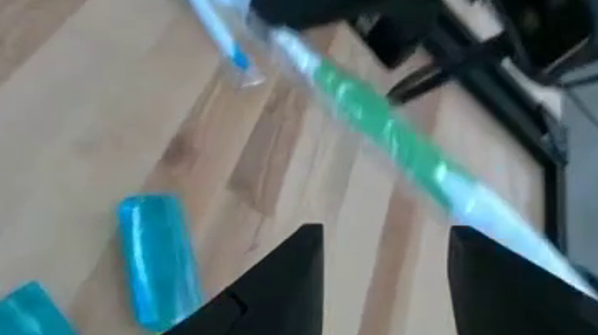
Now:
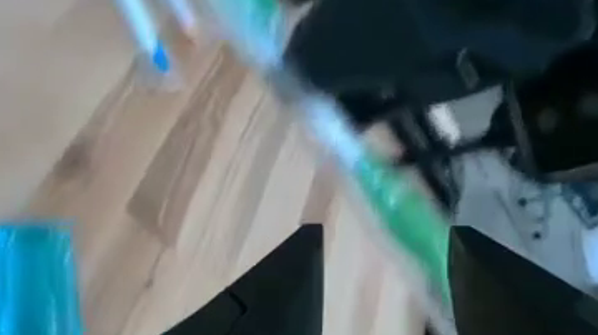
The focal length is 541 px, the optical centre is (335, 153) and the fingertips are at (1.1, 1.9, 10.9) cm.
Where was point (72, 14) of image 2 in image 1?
[166, 34]
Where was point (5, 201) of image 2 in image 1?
[126, 184]
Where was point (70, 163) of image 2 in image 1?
[176, 152]
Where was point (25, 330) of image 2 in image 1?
[154, 282]
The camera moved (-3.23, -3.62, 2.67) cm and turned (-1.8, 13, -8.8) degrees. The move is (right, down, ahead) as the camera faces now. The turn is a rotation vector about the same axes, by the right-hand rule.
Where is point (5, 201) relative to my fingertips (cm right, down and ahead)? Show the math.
Match in image 1: (126, 184)
Lens distortion: small
Without the rotation = (126, 184) rotated by (1.8, -13, 8.8) degrees = (-32, 123)
Parallax in y = 123 − 201 = -78 px
Pixels from centre = 123 − 153 = -30 px
Depth = (focal length × move down − pixels from centre × move ahead) ÷ parallax = (541 × (-3.62) − (-30) × 2.67) ÷ (-78) = (-1958.42 − (-80.1)) ÷ (-78) = -1878.32 ÷ (-78) = 24.1 cm
Right of the camera = (x − centre x) × depth ÷ focal length = (5 − 335) × 24.1 ÷ 541 = -14.7 cm
Down from the camera = (y − centre y) × depth ÷ focal length = (201 − 153) × 24.1 ÷ 541 = 2.1 cm
From the fingertips = (right, down, depth) − fingertips = (-14.7, 2.1, 24.1) − (1.1, 1.9, 10.9) = (-15.8, 0.2, 13.2) cm
Is that point where the fingertips would close? no
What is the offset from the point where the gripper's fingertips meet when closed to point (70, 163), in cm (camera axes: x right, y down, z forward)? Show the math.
Match in image 1: (176, 152)
Lens distortion: small
Without the rotation = (176, 152) rotated by (1.8, -13, 8.8) degrees = (34, 97)
Parallax in y = 97 − 163 = -66 px
Pixels from centre = 97 − 153 = -56 px
Depth = (focal length × move down − pixels from centre × move ahead) ÷ parallax = (541 × (-3.62) − (-56) × 2.67) ÷ (-66) = (-1958.42 − (-149.52)) ÷ (-66) = -1808.9 ÷ (-66) = 27.4 cm
Right of the camera = (x − centre x) × depth ÷ focal length = (70 − 335) × 27.4 ÷ 541 = -13.4 cm
Down from the camera = (y − centre y) × depth ÷ focal length = (163 − 153) × 27.4 ÷ 541 = 0.5 cm
From the fingertips = (right, down, depth) − fingertips = (-13.4, 0.5, 27.4) − (1.1, 1.9, 10.9) = (-14.5, -1.4, 16.5) cm
Is that point where the fingertips would close? no
